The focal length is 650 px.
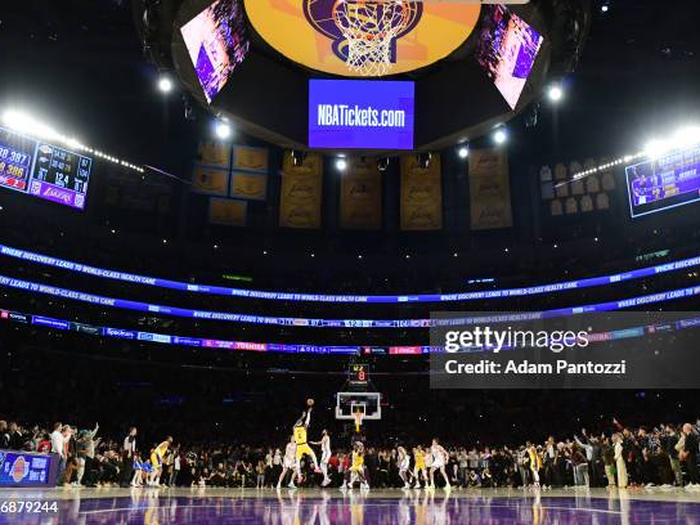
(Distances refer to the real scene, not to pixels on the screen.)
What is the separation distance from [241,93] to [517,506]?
40.7ft

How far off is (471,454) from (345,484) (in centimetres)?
652

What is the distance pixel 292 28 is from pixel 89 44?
949cm

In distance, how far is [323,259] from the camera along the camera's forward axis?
1566 inches

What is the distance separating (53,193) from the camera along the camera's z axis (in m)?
29.8

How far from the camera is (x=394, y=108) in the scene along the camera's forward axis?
58.0 ft

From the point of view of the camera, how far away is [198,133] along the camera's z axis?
116ft

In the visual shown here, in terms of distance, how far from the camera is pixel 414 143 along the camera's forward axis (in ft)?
58.8

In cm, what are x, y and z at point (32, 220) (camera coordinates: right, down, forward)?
(-1642, -217, 3370)

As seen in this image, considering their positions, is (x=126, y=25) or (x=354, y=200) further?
(x=354, y=200)

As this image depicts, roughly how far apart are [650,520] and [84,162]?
29733 mm

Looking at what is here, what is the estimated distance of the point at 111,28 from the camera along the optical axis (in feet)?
72.6

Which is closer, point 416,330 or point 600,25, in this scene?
point 600,25

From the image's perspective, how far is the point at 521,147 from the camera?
1402 inches

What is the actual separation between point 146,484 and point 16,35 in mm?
16534

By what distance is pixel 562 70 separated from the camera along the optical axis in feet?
53.5

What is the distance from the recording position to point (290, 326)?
38.5m

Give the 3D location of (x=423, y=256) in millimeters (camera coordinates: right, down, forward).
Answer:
(4506, -353, 39284)

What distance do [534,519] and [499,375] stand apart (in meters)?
31.9

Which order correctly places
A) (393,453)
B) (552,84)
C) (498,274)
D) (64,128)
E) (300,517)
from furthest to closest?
(498,274)
(64,128)
(393,453)
(552,84)
(300,517)

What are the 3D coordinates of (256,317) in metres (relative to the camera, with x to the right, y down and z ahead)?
(-5.45, 3.19, 37.83)

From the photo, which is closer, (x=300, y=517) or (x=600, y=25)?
(x=300, y=517)

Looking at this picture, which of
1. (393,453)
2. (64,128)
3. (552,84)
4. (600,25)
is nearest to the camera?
(552,84)
